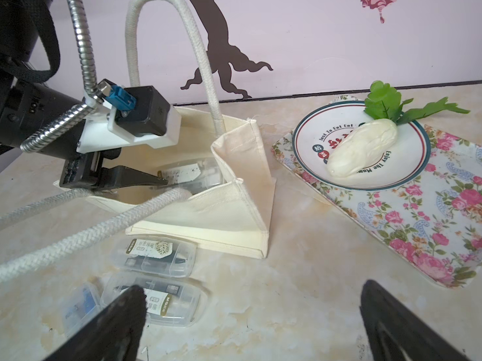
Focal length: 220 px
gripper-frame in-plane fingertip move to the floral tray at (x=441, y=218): 238 millimetres to the right, 88 millimetres down
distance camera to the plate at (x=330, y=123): 416 millimetres
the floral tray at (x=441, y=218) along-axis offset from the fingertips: 165 millimetres
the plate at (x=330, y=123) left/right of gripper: Right
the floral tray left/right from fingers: 238 millimetres to the right
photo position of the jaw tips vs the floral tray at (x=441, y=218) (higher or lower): Lower
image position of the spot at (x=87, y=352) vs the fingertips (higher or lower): Lower
